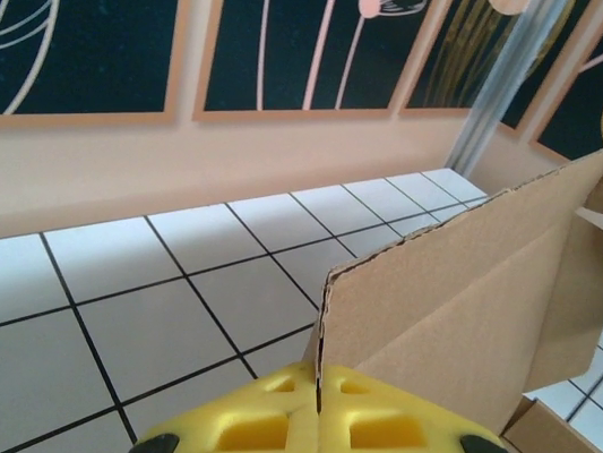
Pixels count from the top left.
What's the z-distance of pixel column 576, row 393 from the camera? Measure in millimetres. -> approximately 451 millimetres
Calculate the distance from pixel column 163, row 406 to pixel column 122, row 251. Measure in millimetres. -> approximately 167 millimetres
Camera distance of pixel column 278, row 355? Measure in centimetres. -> approximately 38.4 centimetres
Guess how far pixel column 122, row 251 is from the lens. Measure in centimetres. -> approximately 42.9 centimetres
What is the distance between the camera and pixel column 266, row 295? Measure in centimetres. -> approximately 43.8 centimetres
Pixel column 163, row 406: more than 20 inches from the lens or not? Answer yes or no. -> no
